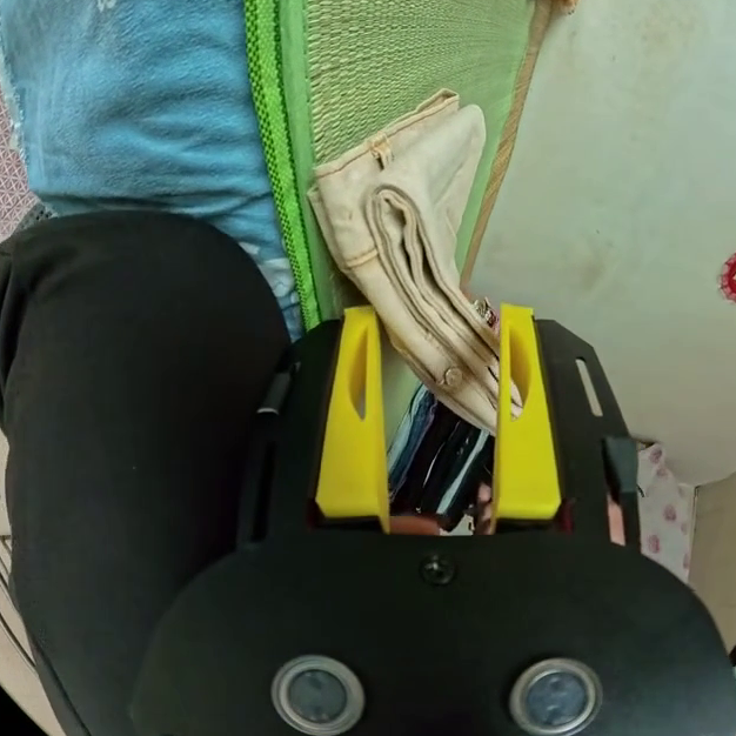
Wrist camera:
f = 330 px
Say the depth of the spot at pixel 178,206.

approx. 163mm

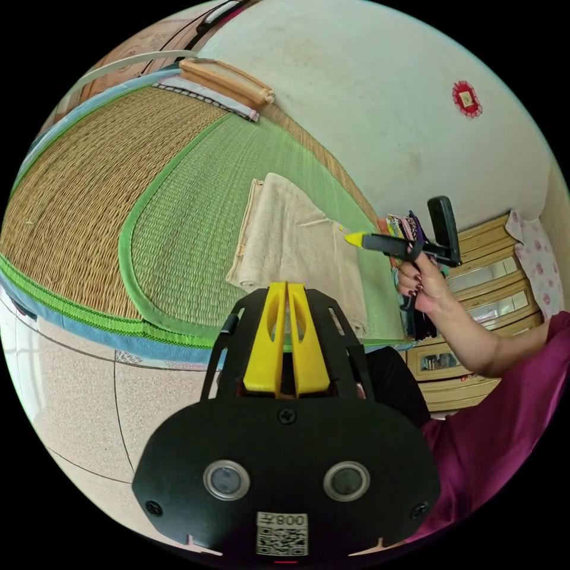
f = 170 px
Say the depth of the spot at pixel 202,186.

approx. 327mm

